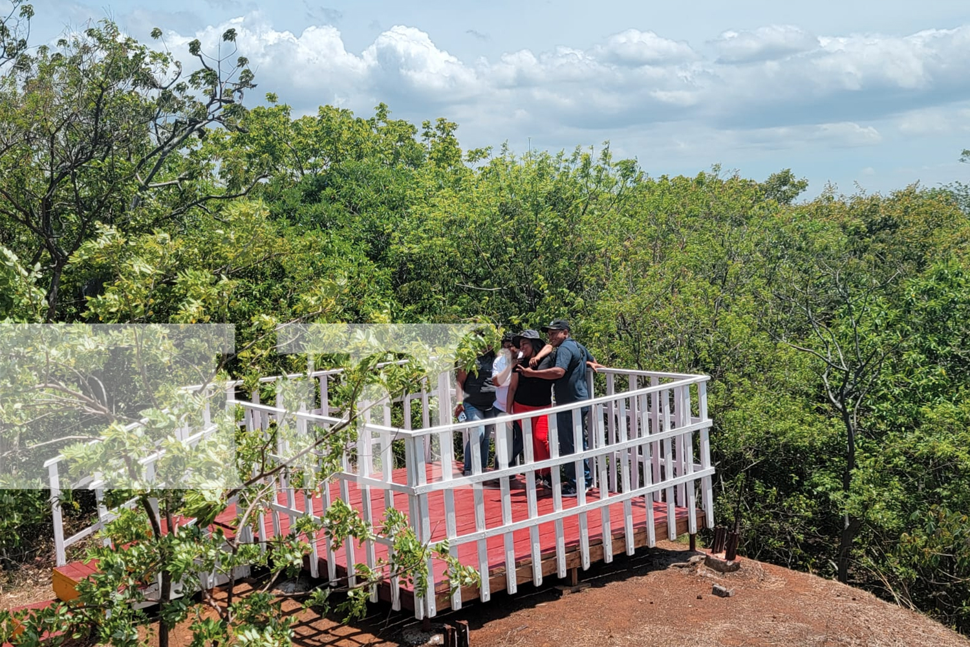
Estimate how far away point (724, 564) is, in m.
8.000
